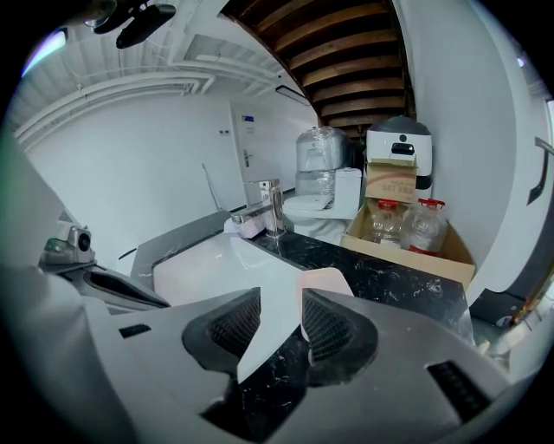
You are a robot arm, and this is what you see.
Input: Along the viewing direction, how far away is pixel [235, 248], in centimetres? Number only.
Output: 39.0
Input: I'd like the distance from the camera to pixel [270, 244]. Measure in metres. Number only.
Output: 0.374
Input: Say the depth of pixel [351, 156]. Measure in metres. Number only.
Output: 1.290
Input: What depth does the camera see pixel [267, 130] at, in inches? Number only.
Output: 99.6
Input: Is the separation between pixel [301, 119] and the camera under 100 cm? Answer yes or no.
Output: no
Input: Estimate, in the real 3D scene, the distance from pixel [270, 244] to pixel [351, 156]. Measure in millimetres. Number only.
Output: 1500
